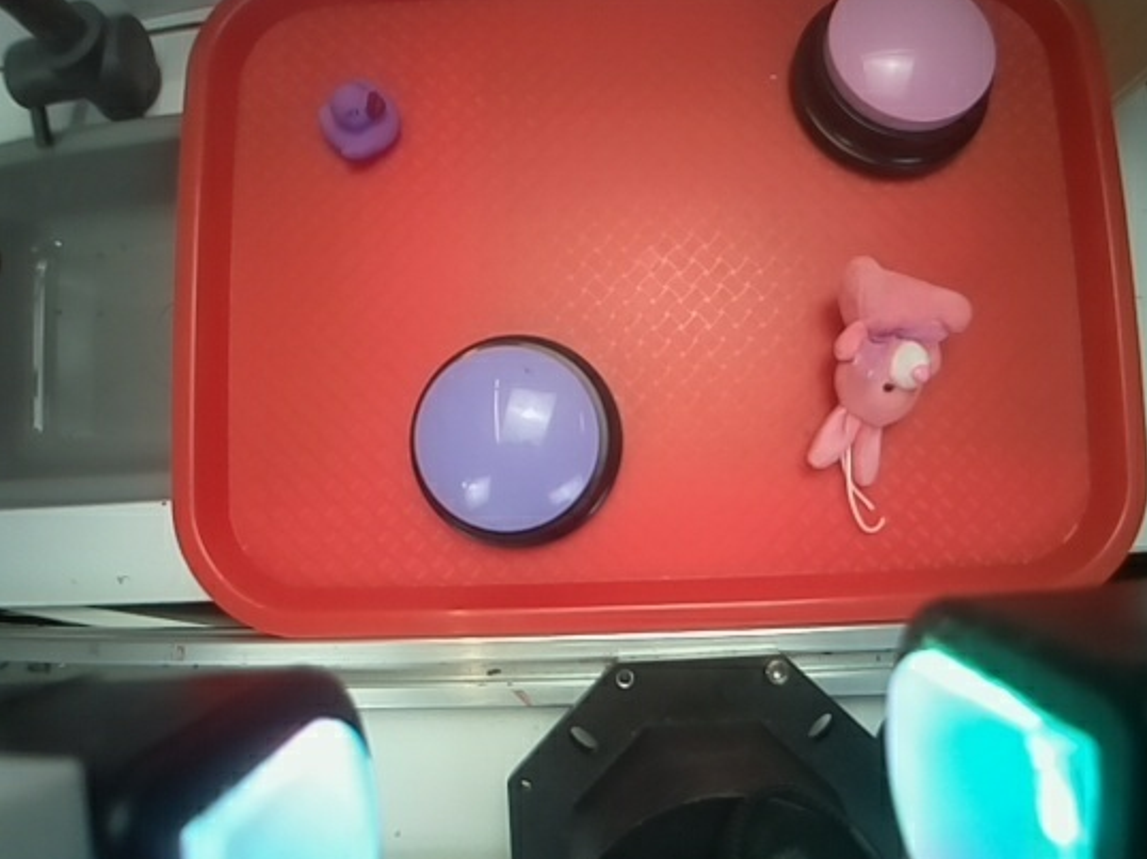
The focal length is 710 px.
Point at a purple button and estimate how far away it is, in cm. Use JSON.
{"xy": [510, 438], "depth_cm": 27.2}
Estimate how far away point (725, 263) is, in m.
0.305
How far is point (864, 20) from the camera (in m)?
0.286
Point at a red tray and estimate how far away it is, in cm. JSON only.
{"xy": [636, 604], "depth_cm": 28.3}
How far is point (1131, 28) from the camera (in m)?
0.283
